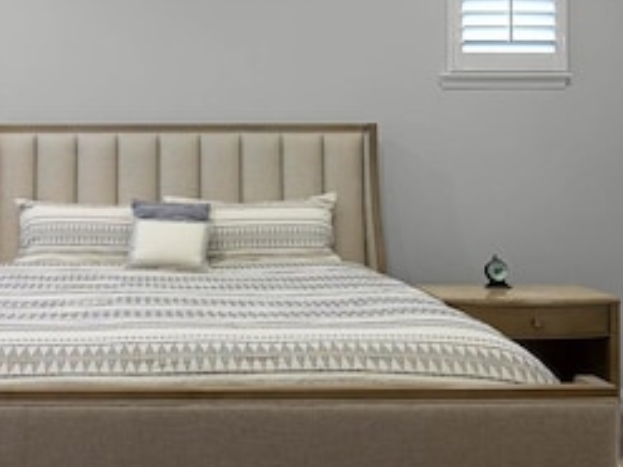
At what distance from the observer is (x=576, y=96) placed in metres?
4.55

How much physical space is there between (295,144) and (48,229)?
1.27 metres

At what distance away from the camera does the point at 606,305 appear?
3.92 m

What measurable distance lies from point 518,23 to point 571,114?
0.52 metres

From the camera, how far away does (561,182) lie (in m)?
4.57

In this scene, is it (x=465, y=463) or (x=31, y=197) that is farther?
(x=31, y=197)

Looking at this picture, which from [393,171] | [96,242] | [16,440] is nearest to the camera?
[16,440]

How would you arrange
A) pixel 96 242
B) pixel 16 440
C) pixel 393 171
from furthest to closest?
pixel 393 171 > pixel 96 242 > pixel 16 440

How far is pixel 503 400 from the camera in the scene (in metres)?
1.94

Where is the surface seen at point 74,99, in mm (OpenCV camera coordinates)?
(-1178, -666, 4152)

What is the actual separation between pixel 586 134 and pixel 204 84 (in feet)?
6.32

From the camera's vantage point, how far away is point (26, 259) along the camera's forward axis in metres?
3.53

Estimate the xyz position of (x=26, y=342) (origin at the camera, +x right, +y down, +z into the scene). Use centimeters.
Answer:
(-67, 26, 198)

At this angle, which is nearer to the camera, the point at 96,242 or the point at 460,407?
the point at 460,407

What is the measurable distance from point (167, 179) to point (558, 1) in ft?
7.09

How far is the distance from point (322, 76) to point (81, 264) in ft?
5.30

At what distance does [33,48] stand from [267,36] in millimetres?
1165

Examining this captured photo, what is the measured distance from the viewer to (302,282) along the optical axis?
10.2 feet

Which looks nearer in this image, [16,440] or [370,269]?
[16,440]

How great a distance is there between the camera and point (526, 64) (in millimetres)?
4491

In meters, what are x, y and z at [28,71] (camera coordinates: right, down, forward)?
(-1.40, -0.80, 4.11)

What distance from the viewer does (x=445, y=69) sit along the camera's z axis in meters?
4.44

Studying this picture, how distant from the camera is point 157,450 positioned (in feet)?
6.03
